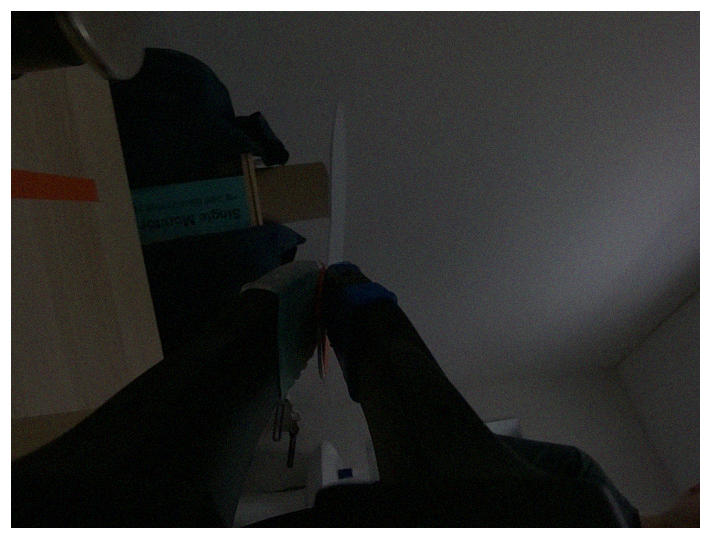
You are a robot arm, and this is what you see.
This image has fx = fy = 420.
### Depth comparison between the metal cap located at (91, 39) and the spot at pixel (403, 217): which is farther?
The spot at pixel (403, 217).

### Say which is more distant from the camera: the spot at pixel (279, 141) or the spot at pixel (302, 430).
The spot at pixel (302, 430).

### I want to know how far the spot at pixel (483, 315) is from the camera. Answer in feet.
6.0 feet.

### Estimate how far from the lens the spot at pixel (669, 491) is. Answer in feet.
7.0 feet.

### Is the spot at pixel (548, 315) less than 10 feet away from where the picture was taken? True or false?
True.

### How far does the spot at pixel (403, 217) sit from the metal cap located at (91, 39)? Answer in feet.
3.9 feet.

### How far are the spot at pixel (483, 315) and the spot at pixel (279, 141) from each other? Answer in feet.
4.7 feet.

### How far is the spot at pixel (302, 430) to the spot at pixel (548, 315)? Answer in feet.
5.0 feet.

